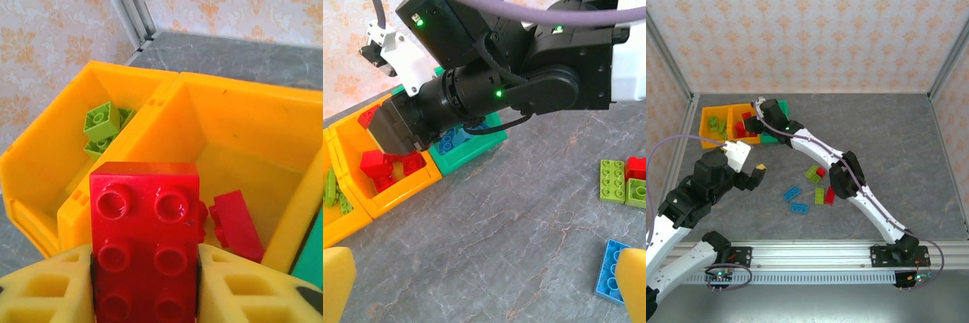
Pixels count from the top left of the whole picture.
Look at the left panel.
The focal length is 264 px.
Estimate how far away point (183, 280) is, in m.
0.077
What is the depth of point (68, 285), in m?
0.065
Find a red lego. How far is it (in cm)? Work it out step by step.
Position in the image: (145, 222)
Endpoints: (92, 242), (199, 242)
Apparent size = 199 − 92 = 107 px
Actual size ≈ 3.1 cm
Distance = focal length × actual size / apparent size = 264 × 3.1 / 107 = 7.6 cm
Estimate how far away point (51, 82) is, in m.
0.418
